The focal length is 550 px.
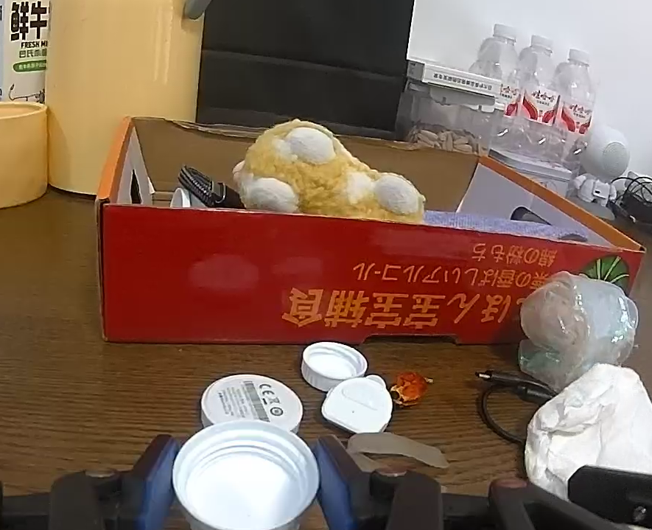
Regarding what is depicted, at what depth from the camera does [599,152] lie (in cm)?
73.0

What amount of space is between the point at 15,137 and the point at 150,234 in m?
0.242

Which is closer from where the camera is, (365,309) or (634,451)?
(634,451)

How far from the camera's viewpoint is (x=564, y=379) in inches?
10.26

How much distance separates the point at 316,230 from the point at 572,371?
147mm

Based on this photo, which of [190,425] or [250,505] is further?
[190,425]

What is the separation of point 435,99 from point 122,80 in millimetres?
335

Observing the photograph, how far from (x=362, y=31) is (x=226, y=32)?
0.146 m

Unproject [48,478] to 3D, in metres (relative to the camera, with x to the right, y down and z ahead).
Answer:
(-0.096, 0.075, 0.166)

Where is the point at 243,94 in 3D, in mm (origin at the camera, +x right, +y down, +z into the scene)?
(-85, -186, 574)

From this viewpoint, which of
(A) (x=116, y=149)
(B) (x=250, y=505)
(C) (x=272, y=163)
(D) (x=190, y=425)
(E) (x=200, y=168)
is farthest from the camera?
(E) (x=200, y=168)

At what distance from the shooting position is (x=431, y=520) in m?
0.083

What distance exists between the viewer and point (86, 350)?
0.240 m

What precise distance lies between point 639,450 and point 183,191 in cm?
30.1

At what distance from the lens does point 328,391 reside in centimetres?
22.8

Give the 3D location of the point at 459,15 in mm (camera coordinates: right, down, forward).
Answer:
(190, -340, 685)

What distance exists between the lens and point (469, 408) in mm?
253

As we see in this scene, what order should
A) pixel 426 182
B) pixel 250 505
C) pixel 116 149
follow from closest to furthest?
pixel 250 505, pixel 116 149, pixel 426 182

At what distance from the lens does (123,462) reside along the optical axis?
18.2 centimetres

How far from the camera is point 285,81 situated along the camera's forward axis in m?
0.576

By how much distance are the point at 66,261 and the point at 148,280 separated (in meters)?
0.122

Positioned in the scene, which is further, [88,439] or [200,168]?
[200,168]

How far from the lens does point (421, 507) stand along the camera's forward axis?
8.9 centimetres
